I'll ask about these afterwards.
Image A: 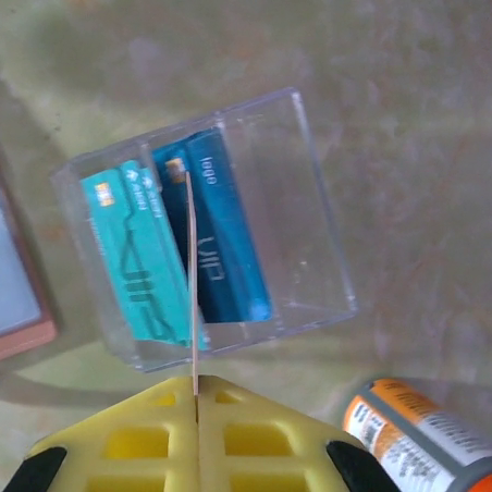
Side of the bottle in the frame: right.
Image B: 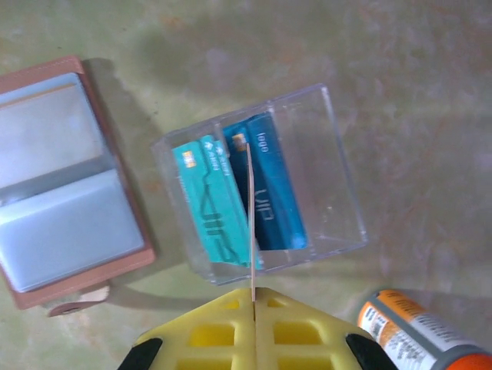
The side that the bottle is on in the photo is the right.
